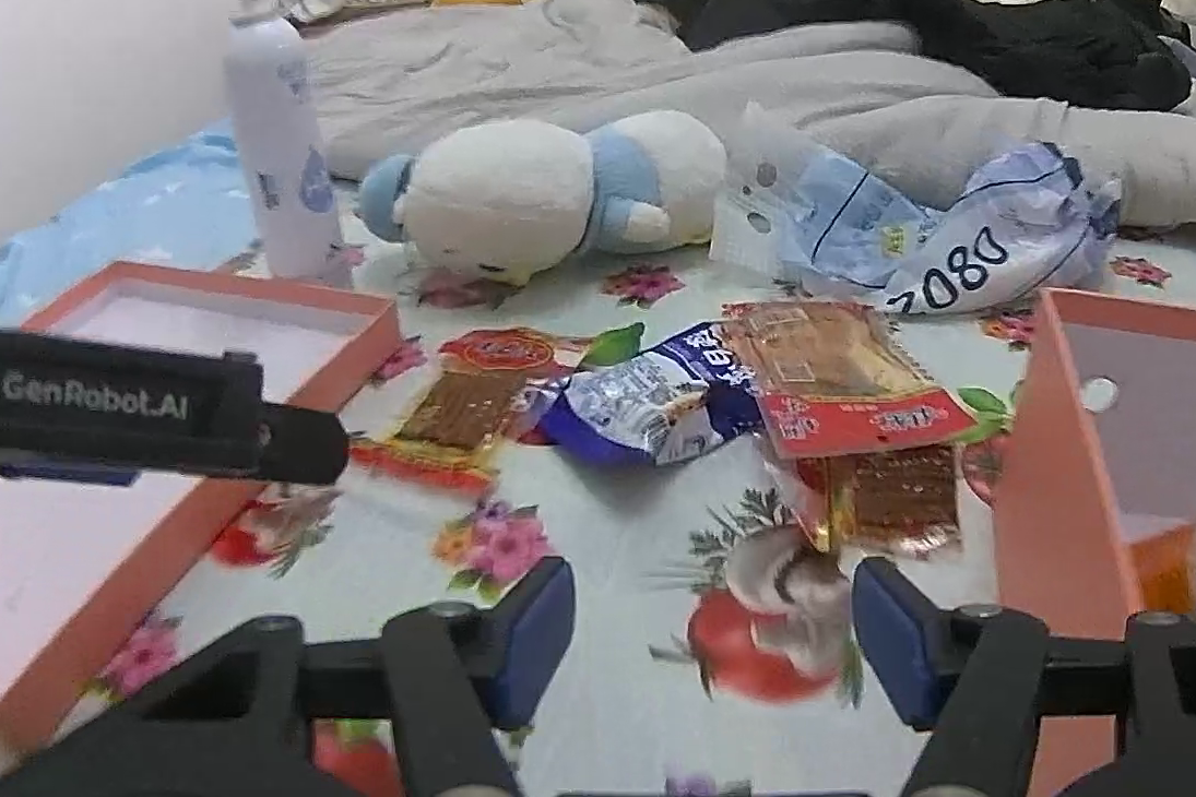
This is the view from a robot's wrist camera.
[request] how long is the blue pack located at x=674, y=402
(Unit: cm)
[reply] 10.6 centimetres
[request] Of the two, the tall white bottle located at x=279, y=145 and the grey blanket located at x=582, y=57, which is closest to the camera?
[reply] the tall white bottle
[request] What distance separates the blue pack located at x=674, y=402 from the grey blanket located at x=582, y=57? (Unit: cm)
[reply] 64.1 centimetres
